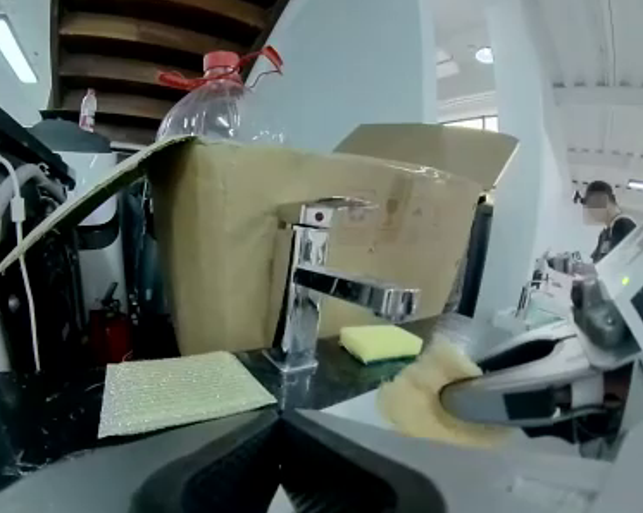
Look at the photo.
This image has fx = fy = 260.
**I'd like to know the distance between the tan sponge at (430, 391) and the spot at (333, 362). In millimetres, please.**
Around 136 millimeters

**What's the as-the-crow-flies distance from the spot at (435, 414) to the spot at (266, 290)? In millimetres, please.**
Around 204 millimeters

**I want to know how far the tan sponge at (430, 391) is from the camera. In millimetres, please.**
Around 173 millimeters

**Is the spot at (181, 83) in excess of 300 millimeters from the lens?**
Yes

